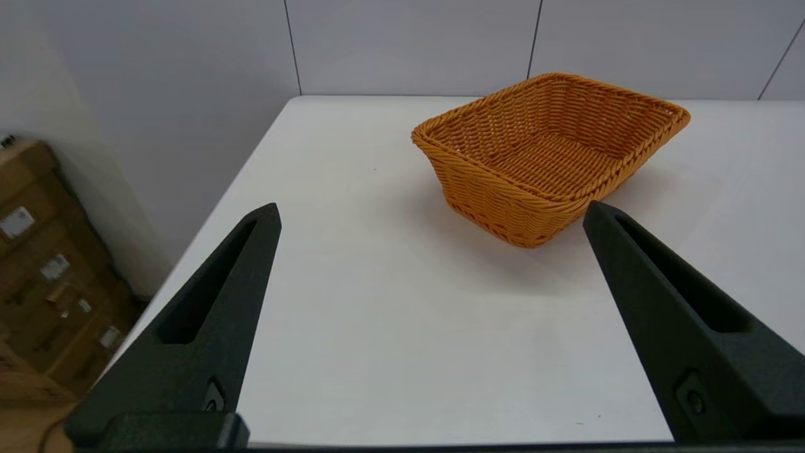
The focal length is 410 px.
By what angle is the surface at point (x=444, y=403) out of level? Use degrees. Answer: 0
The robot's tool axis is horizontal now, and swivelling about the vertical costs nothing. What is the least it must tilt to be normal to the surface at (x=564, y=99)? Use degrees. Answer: 6
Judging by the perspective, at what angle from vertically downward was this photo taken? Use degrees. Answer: 50
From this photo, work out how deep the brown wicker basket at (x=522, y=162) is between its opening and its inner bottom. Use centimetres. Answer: 8
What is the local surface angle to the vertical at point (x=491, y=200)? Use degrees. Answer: 19
